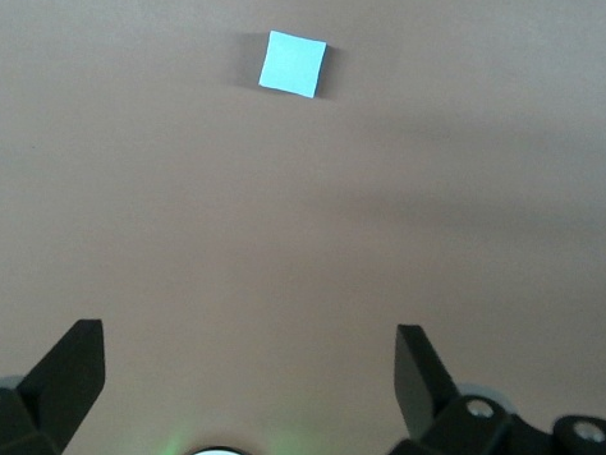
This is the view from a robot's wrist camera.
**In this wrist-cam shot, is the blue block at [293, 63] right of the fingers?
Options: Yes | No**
Yes

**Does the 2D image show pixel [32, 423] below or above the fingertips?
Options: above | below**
below

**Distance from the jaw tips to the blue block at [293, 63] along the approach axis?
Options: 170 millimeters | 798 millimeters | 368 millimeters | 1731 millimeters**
368 millimeters

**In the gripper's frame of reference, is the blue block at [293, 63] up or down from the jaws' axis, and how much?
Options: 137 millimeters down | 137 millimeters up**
137 millimeters up

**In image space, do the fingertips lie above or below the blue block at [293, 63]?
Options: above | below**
below

